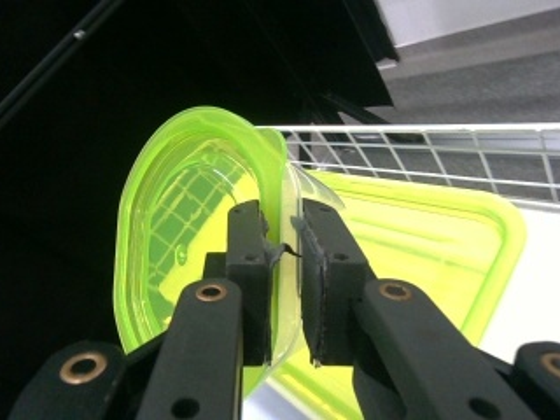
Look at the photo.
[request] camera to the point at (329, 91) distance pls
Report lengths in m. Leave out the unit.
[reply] 1.461
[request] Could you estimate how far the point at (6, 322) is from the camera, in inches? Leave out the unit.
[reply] 40.0
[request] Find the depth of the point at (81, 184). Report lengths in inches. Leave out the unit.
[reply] 43.2
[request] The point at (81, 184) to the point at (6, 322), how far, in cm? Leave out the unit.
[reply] 44.8
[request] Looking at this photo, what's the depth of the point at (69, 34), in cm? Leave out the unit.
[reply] 97.3
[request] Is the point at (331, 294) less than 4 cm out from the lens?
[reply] no
